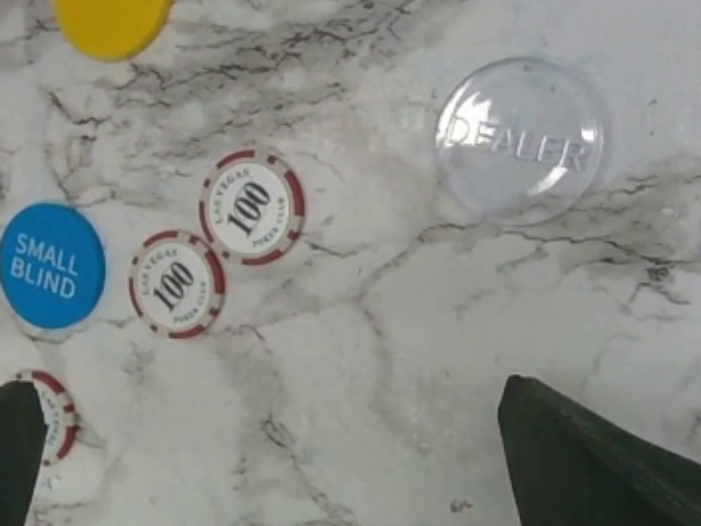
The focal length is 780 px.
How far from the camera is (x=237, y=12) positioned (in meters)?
0.274

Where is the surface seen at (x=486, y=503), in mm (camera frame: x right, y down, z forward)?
(44, 79, 256)

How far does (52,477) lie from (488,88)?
231 mm

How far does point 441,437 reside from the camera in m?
0.260

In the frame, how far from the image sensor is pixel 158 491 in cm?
29.8

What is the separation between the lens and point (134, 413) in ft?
0.984

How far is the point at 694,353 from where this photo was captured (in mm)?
233

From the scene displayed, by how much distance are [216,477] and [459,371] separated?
0.103m

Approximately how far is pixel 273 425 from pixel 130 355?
0.065 metres

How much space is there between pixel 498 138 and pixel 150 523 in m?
0.196

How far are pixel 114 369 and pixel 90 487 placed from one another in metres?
0.052

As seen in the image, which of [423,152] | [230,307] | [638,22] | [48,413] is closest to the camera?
[638,22]

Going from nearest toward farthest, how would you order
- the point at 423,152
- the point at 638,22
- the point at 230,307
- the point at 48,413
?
the point at 638,22, the point at 423,152, the point at 230,307, the point at 48,413

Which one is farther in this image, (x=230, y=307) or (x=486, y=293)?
(x=230, y=307)

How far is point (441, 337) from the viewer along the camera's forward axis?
258mm

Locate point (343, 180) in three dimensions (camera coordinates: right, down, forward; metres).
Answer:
(-0.003, -0.028, 0.265)

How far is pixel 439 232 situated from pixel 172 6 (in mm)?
127

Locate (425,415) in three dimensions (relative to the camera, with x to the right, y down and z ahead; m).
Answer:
(0.025, 0.051, 0.261)

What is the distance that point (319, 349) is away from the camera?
0.272m

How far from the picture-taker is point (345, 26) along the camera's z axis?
0.262 m

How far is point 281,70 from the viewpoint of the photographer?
27.0 centimetres

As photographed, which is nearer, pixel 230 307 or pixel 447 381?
pixel 447 381

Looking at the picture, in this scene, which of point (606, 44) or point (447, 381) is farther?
point (447, 381)
